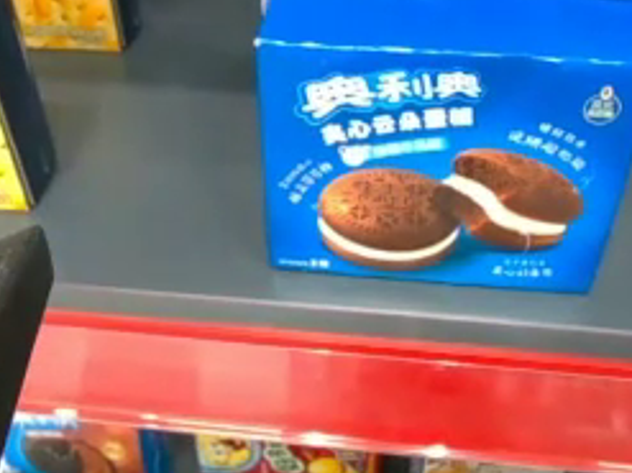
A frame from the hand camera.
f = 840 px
**How far is the blue cookie box at <461, 106> from me, looking through this camera, in metres?**
The depth is 0.226 meters.

**How far back from the lens is the surface at <551, 100>, in metres?**
Depth: 0.221 meters.

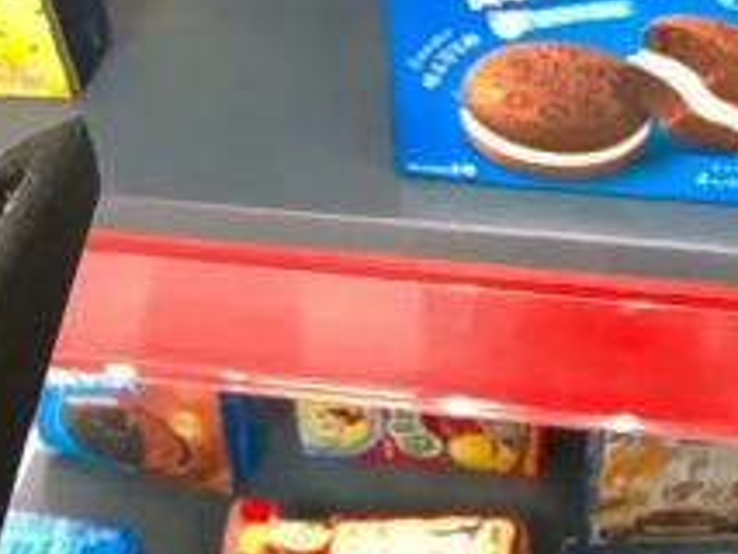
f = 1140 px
**How far is the surface at <403, 185> from me, looking through this camera, in metres?**
The depth is 0.272 meters.

**How far back from the lens is the surface at <618, 382>, in metres?**
Depth: 0.266 meters.

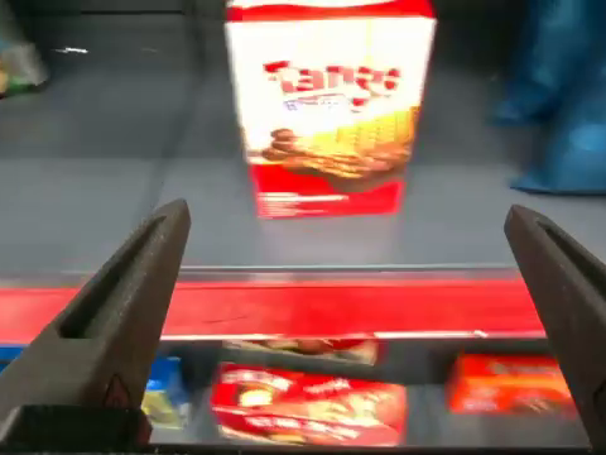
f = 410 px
**How far is the surface at <150, 196> from me, looking through this camera, in metres?**
The depth is 0.313 meters.

**How far back from the lens is the red wafer box at <328, 108>, in metres?**
Depth: 0.235 meters.

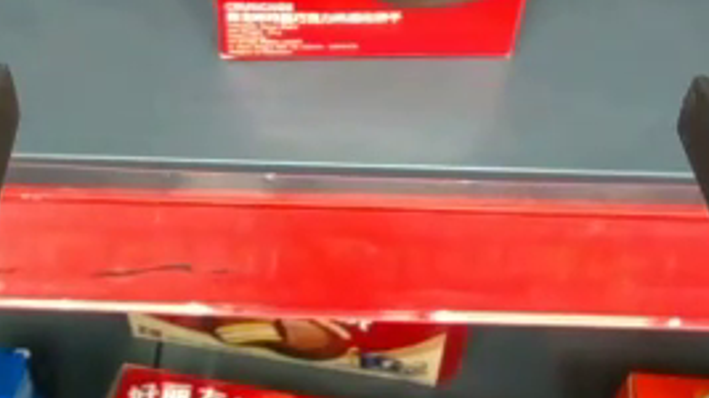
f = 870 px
**How far is the red edge strip at <513, 256> from me, looking through this camera, in metres?**
The depth is 0.256 meters.

**How far back from the lens is the surface at <519, 242>, in metres?**
Depth: 0.254 meters.

